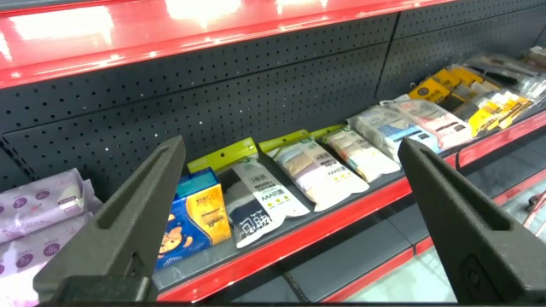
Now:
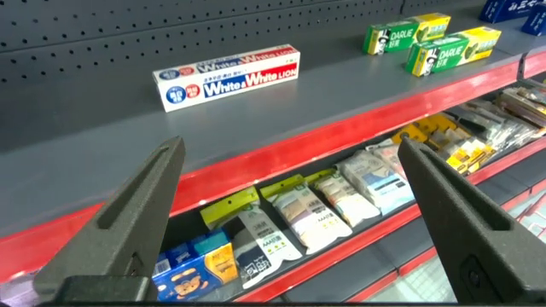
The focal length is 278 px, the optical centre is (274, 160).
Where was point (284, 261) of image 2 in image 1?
[288, 218]
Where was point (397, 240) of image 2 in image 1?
[412, 216]
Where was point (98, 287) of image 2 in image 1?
on the gripper
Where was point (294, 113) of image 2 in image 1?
out of view
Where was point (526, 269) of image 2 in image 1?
on the gripper
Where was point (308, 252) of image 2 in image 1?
[317, 209]
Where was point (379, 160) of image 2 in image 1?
[396, 113]
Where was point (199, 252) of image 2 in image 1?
[179, 194]
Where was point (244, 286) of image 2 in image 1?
[238, 246]
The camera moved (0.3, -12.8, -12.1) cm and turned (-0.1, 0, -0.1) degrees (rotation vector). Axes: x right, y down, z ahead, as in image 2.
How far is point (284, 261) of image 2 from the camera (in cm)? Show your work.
Same point in image 1: (288, 218)
Lens distortion: small
Corrected for the turn = (288, 218) rotated by (0.1, 0, 0.1) degrees = (288, 218)
Disparity in y = 218 − 261 = -43 px
Pixels from centre = 218 − 160 = 58 px
Depth = (focal length × move down − pixels from centre × move ahead) ÷ disparity = (278 × (-12.8) − 58 × (-12.1)) ÷ (-43) = (-3558.4 − (-701.8)) ÷ (-43) = -2856.6 ÷ (-43) = 66.4 cm
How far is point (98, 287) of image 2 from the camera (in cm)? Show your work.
Same point in image 1: it moves with the camera, so can't triangulate
Depth by eye ≈ 6.1 cm
